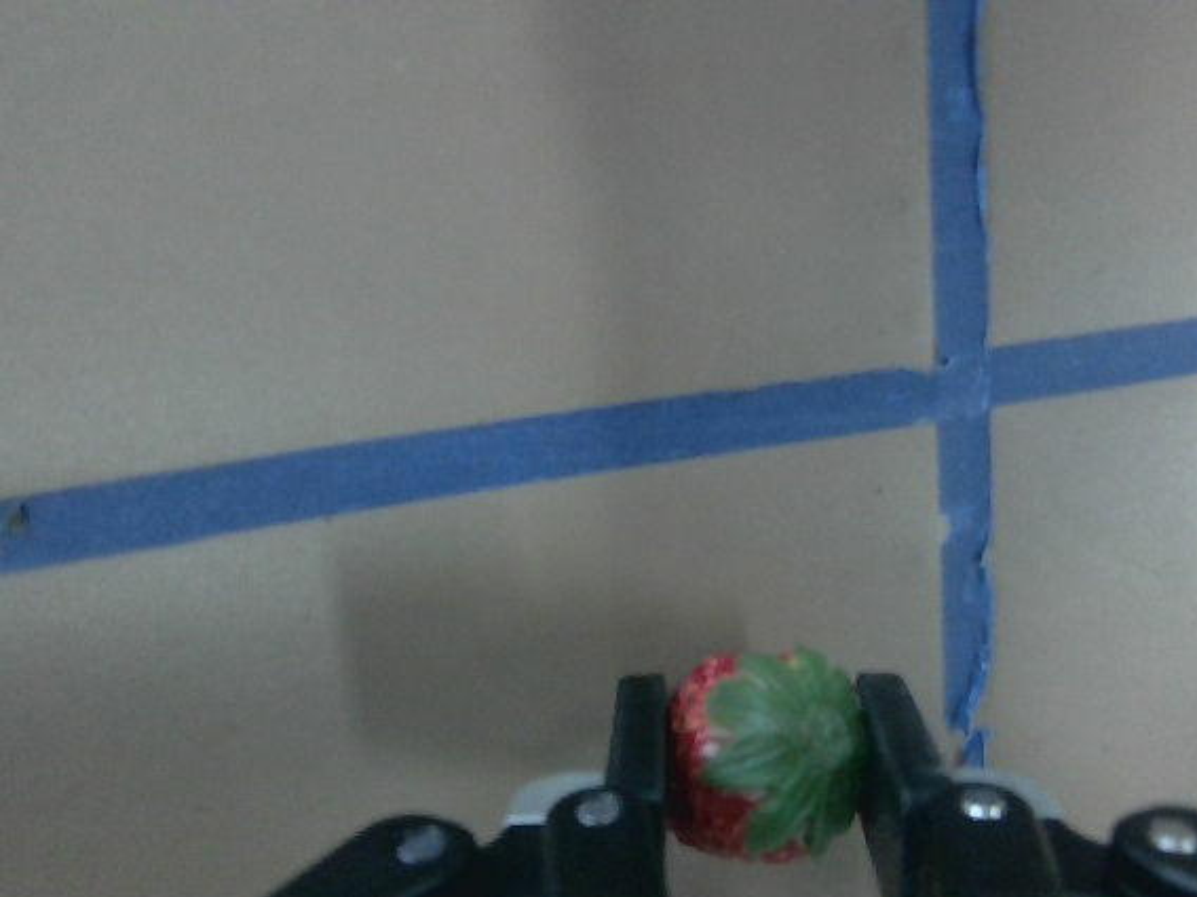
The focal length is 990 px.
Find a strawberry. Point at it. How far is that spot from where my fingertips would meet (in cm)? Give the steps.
Where the fingertips would meet: at (763, 743), depth: about 15.9 cm
Strawberry: at (767, 729), depth: about 13.3 cm
Forward = object depth - fingertip depth = 13.3 - 15.9 = -2.6 cm
Right of the fingertips: about -0.1 cm
Down from the fingertips: about -0.8 cm
Distance = sqrt(forward^2 + right^2 + down^2) = sqrt((-2.6)^2 + (-0.1)^2 + (-0.8)^2) = 2.7 cm
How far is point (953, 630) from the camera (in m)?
0.173
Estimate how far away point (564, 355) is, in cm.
14.3
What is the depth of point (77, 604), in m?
0.133
